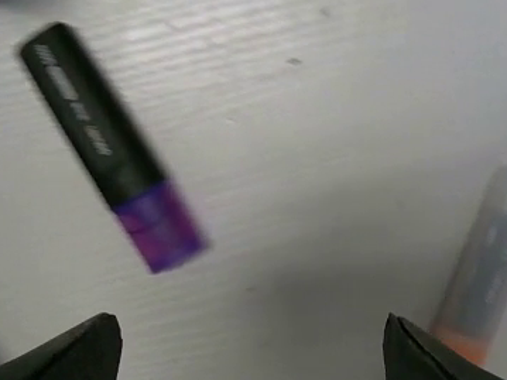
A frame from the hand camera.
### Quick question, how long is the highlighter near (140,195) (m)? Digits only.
0.106

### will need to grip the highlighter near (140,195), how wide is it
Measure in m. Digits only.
0.026

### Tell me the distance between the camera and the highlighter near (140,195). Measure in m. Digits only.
0.224

